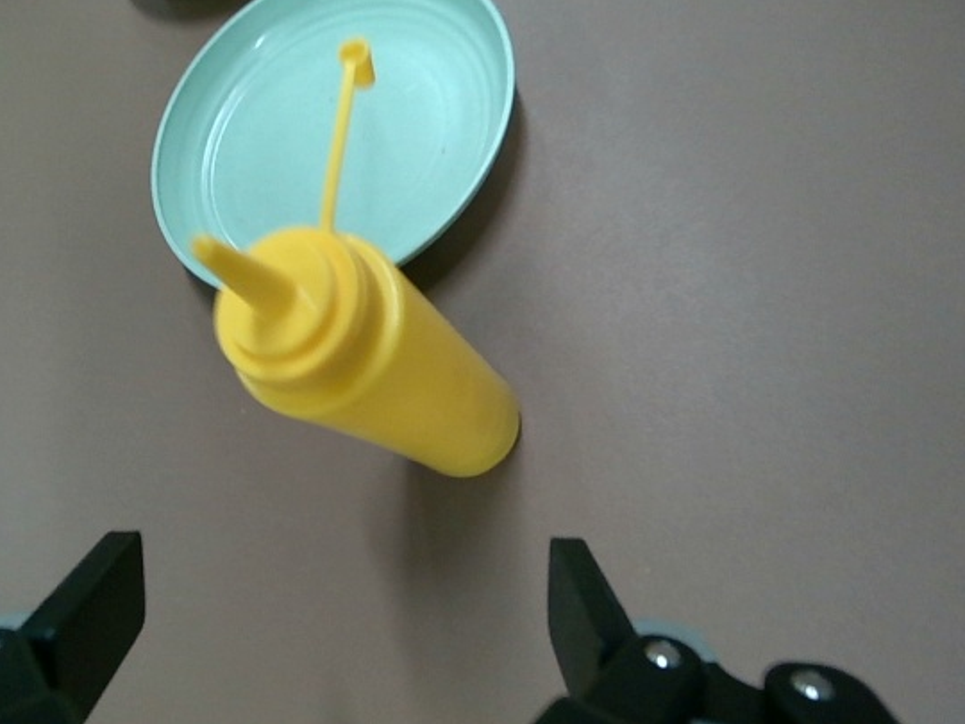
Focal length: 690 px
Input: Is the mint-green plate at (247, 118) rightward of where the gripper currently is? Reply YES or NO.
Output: NO.
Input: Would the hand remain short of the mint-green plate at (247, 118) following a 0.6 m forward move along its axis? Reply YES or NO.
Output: NO.
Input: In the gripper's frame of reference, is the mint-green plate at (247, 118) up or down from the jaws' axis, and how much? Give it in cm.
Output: You'd move 13.4 cm up.
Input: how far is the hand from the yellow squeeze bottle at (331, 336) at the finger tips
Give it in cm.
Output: It measures 5.3 cm.
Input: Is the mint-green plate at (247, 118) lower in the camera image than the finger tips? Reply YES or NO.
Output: NO.
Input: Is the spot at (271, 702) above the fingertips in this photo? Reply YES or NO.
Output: NO.
